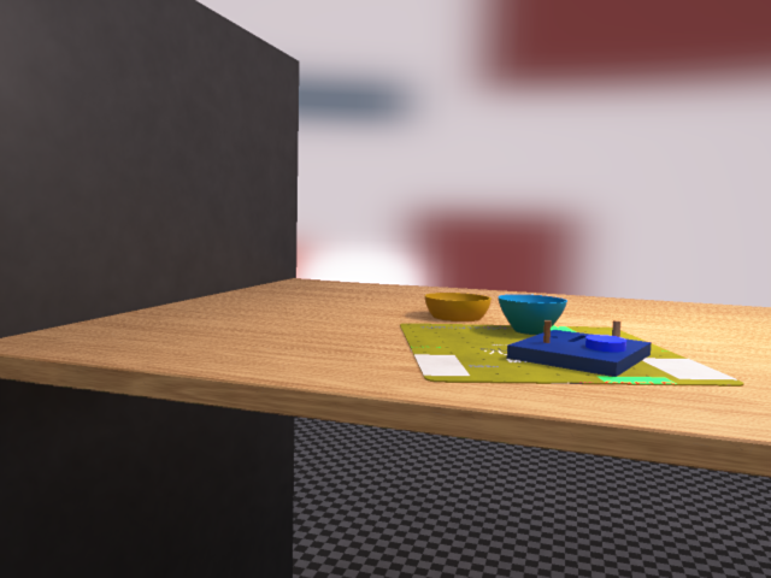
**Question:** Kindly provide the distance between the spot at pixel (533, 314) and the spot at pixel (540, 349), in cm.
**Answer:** 16.3

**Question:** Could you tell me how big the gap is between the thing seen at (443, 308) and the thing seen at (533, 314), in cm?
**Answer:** 5.3

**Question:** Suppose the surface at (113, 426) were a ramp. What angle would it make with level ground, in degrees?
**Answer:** 90

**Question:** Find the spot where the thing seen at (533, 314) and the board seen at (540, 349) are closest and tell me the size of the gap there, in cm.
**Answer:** 2.7

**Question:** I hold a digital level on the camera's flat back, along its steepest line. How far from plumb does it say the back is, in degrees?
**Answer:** 7

